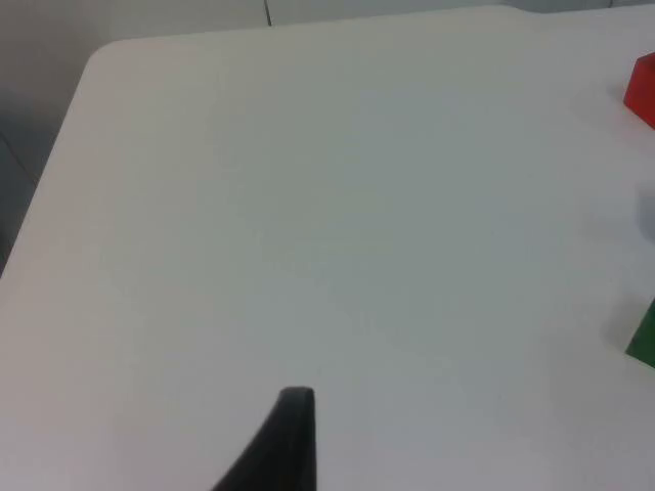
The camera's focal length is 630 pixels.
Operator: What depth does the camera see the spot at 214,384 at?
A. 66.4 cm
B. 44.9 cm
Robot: B
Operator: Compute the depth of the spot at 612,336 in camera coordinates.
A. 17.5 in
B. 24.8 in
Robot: A
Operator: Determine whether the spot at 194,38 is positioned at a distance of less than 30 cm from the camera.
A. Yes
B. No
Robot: B
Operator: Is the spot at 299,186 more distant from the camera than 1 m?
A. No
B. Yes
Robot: A
